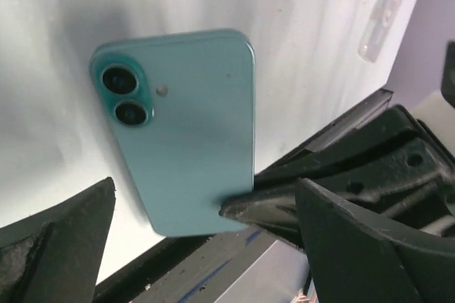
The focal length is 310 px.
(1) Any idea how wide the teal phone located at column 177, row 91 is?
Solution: 7.0cm.
